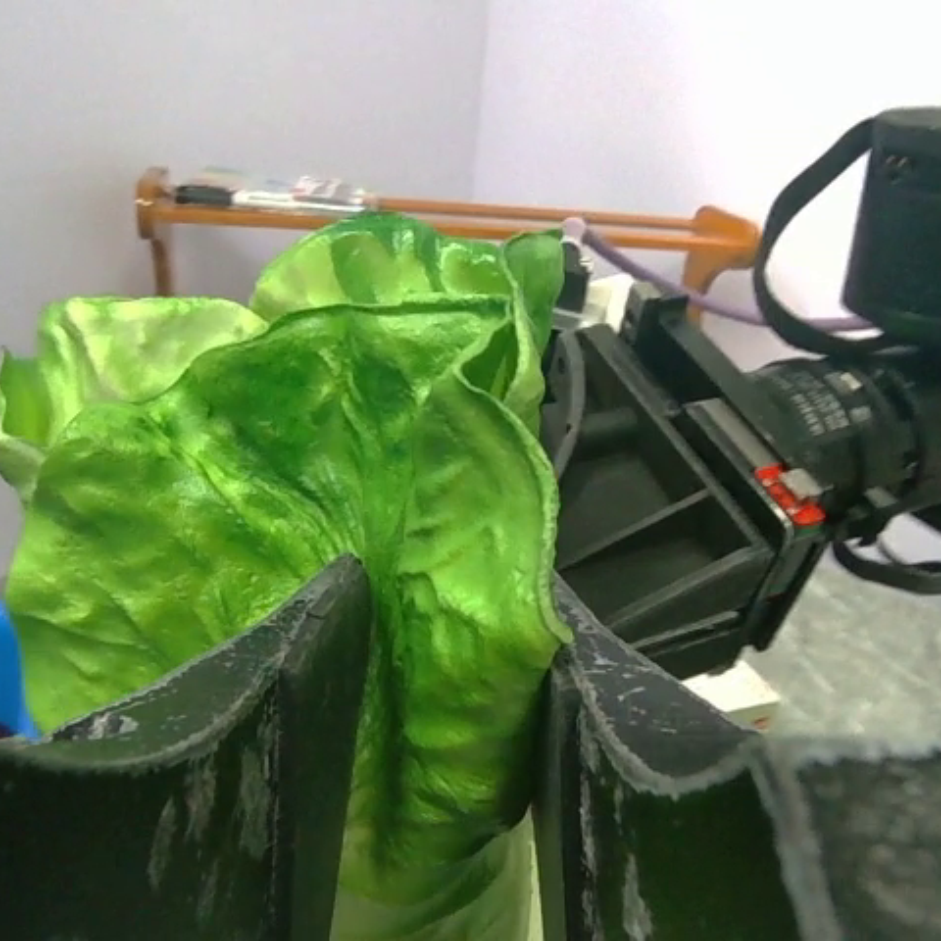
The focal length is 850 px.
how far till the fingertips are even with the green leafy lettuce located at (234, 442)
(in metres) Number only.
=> 0.016
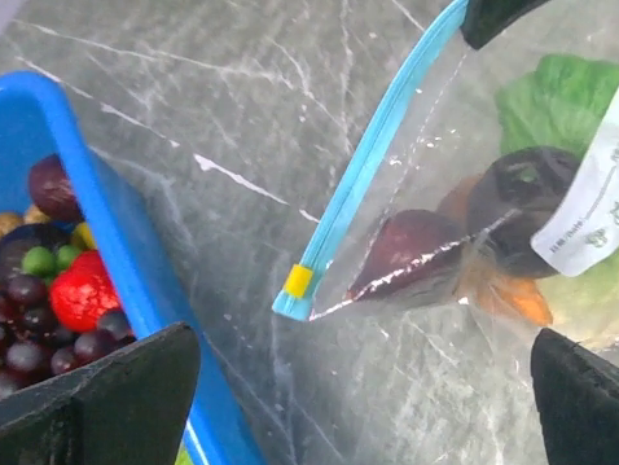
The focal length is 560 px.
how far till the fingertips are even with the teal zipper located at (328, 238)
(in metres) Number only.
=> 0.101
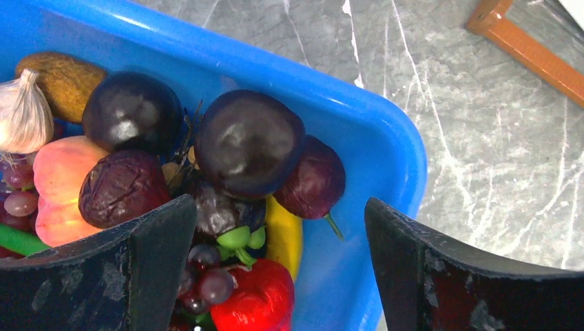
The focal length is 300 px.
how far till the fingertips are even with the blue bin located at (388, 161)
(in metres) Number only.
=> 0.028
